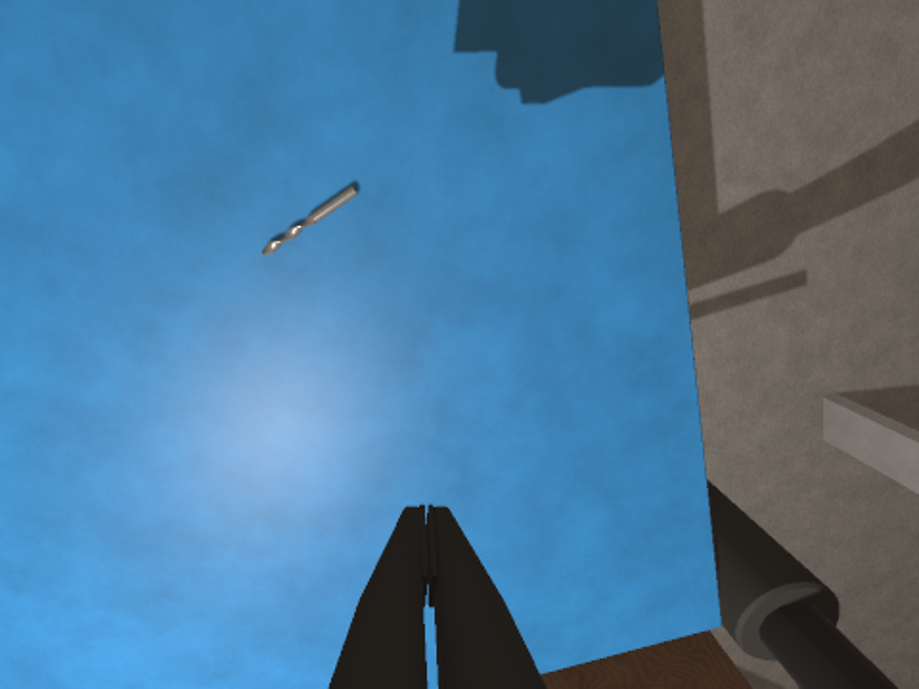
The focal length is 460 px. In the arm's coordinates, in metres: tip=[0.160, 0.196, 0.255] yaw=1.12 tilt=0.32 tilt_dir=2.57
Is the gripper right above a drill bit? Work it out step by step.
Drill bit: at (313, 219)
Going straight down, the gripper lands at: (397, 325)
Offset right in the picture ≈ -0.052 m
Offset up in the picture ≈ 0.069 m
Picture right, in the arm's axes = (cos(yaw), sin(yaw)) = (cos(1.12), sin(1.12)) = (0.436, 0.900)
Picture up, in the arm's axes = (-sin(yaw), cos(yaw)) = (-0.900, 0.436)
Move = offset right * picture right + offset up * picture up = -0.052 * (0.436, 0.900) + 0.069 * (-0.900, 0.436) = (-0.085, -0.017) m
Target = tip + move = (0.160, 0.196) + (-0.085, -0.017) = (0.075, 0.179) m
Distance to move = sqrt((-0.085)^2 + (-0.017)^2) = 0.087 m
Lined up (within 0.02 m)? 0.087 >= 0.02, so no
